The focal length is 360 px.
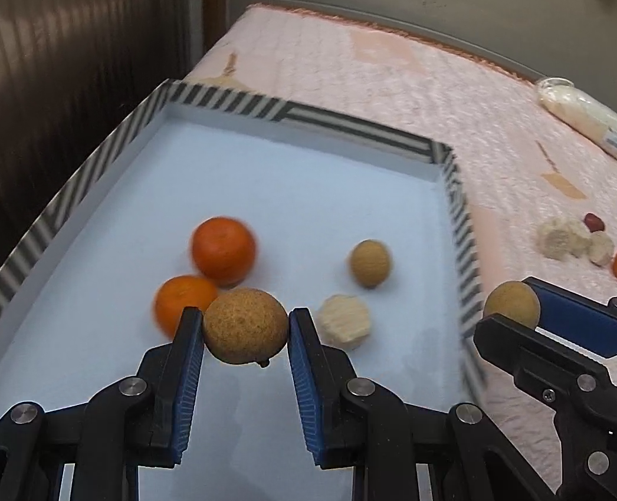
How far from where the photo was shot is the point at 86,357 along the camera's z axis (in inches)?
5.66

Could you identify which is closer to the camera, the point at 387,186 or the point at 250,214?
the point at 250,214

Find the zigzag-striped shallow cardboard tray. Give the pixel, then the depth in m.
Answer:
[460, 226], 0.209 m

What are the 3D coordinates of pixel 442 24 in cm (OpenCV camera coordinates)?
(31.0, -46.9, 63.3)

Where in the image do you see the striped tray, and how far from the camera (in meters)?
(107,149), 0.191 meters

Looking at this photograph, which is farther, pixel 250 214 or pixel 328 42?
pixel 328 42

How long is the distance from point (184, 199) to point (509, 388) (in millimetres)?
230

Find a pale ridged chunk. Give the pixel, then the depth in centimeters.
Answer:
(344, 320), 16.8 centimeters

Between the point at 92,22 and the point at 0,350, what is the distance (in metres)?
0.39

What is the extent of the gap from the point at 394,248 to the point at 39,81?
361mm

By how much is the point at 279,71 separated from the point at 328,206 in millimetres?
208

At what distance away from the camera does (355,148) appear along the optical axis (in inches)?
10.33

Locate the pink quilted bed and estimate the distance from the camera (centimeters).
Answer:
(366, 83), 37.0 centimeters

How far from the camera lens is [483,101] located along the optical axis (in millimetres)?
419

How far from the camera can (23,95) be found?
0.24 m

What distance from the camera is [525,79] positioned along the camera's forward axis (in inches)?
21.76

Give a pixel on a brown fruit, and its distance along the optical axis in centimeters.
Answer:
(245,326), 10.7 centimeters

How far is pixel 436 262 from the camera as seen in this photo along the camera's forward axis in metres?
0.22

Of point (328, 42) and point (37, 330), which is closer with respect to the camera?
point (37, 330)

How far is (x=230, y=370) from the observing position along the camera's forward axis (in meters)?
0.16

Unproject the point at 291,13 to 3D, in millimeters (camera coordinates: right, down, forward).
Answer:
(-12, -389, 510)

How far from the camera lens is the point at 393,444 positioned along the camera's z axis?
0.216ft

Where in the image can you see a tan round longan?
(371, 264)
